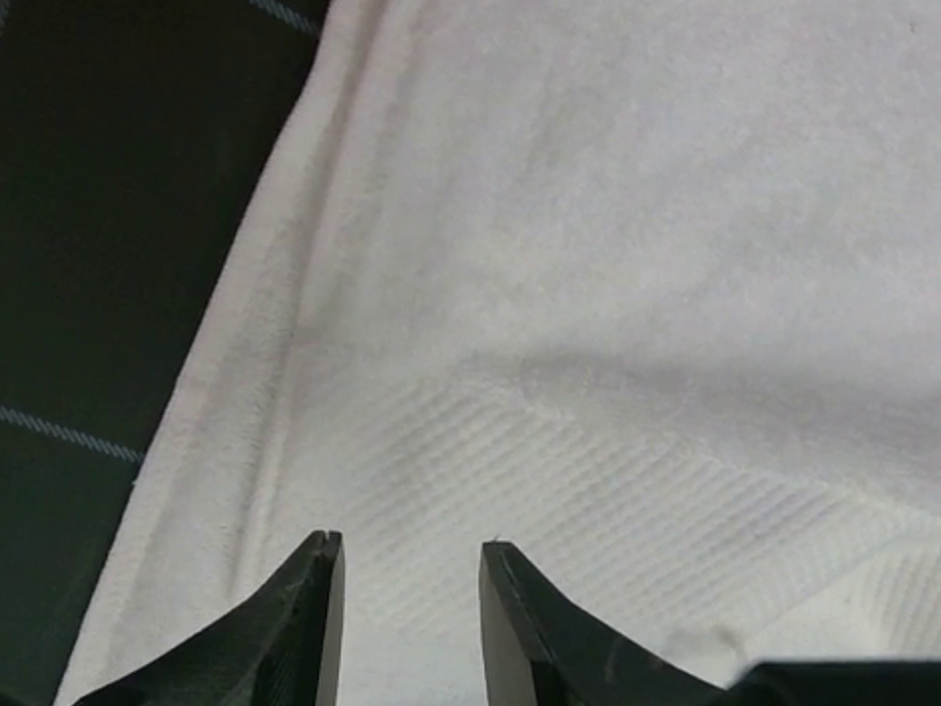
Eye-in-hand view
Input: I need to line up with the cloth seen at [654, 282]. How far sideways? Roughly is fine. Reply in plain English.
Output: The left-right offset of the cloth seen at [654, 282] with respect to the end effector is 3in right.
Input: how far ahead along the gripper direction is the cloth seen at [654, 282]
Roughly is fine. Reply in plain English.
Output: Projected onto the approach axis, the distance from the fingertips to the cloth seen at [654, 282] comes to 4in.
